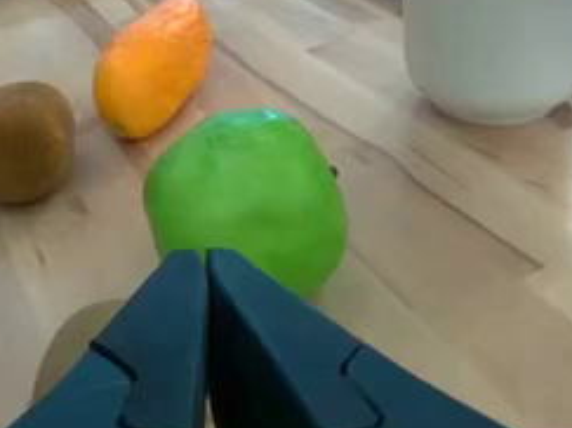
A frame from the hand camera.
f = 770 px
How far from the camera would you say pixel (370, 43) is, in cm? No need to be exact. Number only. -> 50
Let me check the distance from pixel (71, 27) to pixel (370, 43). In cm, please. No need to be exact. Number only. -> 23
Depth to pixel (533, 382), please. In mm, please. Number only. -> 279
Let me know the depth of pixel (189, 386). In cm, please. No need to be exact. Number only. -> 7
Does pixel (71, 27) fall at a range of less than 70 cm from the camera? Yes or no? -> Yes.
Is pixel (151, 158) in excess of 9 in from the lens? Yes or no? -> Yes.
